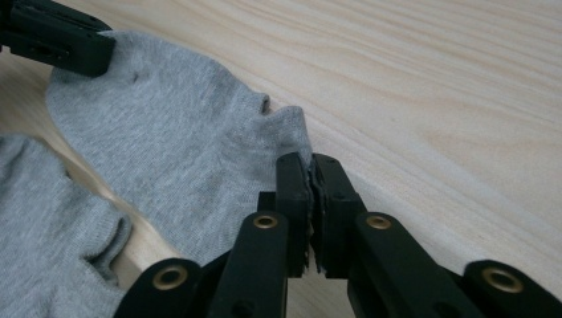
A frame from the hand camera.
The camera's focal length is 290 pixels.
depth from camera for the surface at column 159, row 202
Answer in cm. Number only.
11.2
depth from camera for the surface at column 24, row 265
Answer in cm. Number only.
12.6
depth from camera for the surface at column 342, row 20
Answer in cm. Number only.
16.5
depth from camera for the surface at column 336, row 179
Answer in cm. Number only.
8.2
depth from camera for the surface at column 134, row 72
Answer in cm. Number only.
16.1
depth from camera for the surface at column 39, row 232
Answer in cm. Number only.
13.2
